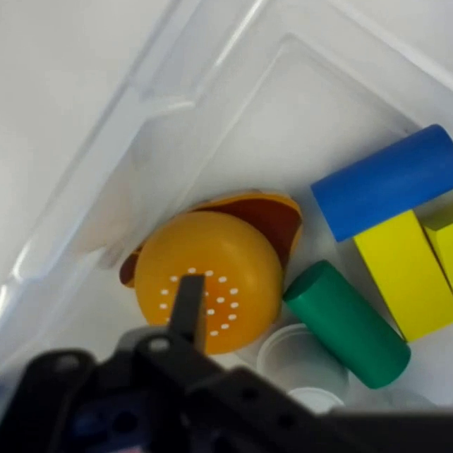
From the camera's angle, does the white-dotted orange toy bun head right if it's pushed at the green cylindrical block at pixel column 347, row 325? yes
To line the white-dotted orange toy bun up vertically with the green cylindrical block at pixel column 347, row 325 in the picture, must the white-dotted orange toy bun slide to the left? no
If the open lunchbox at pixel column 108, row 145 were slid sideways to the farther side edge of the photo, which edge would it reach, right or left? right
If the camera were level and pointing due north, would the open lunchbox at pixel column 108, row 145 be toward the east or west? west
